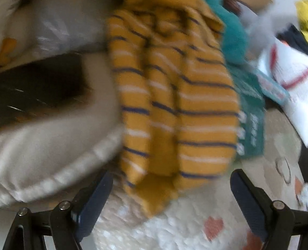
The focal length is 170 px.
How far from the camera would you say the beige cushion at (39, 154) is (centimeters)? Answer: 10.9
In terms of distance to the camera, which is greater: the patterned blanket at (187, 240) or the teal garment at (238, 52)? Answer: teal garment
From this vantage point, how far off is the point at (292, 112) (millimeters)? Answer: 460
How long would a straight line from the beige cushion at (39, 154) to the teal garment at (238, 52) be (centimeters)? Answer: 42.6
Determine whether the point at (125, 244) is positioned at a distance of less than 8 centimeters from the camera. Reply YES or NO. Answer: NO.
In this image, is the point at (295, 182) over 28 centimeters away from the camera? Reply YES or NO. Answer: YES.
